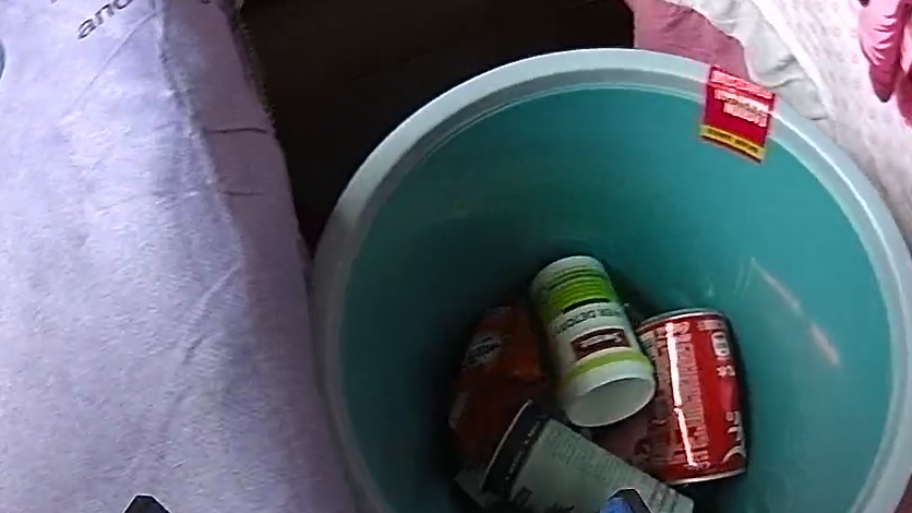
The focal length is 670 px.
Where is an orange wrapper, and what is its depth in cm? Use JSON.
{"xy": [491, 371], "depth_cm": 34.9}
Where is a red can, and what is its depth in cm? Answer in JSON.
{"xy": [698, 393], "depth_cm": 33.4}
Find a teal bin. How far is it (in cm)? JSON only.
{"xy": [780, 284], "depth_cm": 28.5}
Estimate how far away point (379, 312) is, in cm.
27.4
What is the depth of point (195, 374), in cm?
18.1
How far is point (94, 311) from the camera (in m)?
0.20
